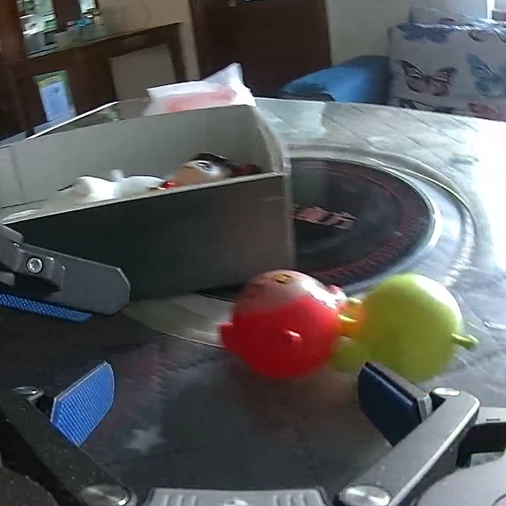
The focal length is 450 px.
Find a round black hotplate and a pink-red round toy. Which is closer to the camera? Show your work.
Round black hotplate: pixel (363, 219), depth ≈ 33.4 cm
Pink-red round toy: pixel (283, 326), depth ≈ 17.5 cm
Comparison: 17.5 < 33.4
Closer: pink-red round toy
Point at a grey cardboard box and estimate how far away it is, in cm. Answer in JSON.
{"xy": [180, 240], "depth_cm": 25.6}
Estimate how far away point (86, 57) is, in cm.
209.0
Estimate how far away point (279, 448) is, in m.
0.174
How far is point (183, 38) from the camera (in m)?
2.465
